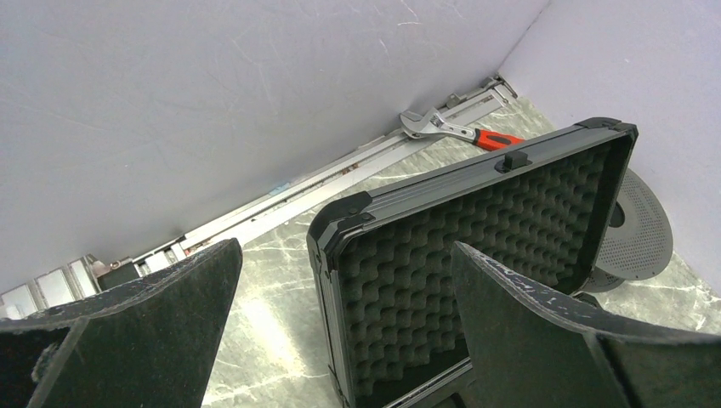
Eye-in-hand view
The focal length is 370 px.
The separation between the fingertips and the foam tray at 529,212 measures 27.2 centimetres.
